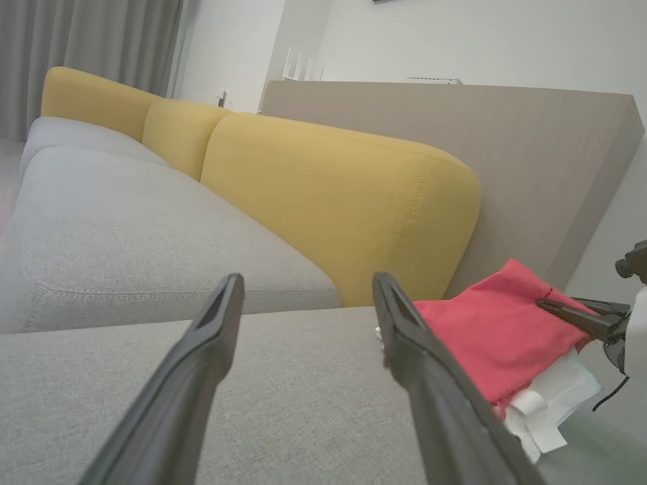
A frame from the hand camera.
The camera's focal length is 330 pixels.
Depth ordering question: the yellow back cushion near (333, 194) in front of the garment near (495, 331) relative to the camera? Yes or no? no
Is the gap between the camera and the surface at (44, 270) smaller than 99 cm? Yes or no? yes
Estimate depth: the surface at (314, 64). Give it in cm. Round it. Looks like 179 cm.
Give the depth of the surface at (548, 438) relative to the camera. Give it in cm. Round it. I'd say 30 cm.
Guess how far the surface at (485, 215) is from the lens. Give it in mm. About 847 mm from the camera.
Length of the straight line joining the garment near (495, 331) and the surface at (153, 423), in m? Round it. Best guess: 0.37 m.
